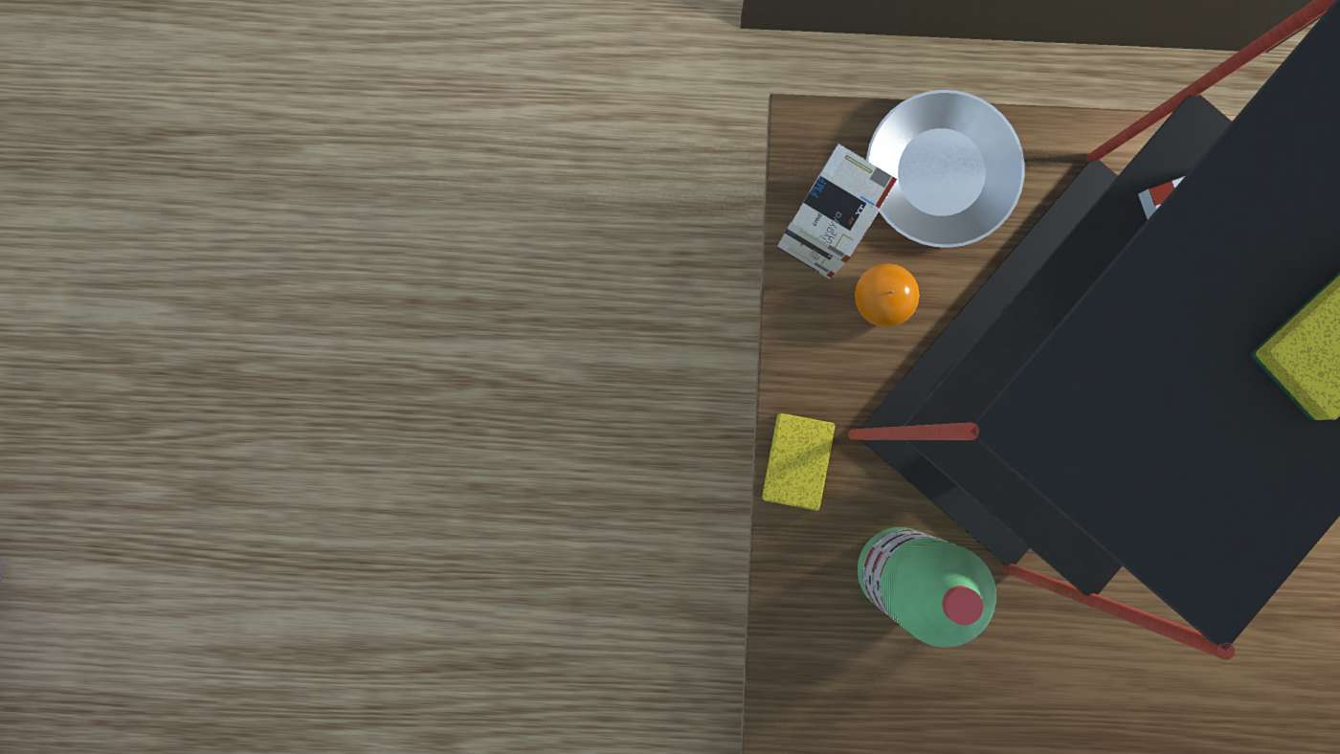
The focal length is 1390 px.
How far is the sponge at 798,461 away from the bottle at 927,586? about 0.28 m
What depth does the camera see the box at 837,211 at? about 1.27 m
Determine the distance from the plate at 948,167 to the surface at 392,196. about 0.96 m
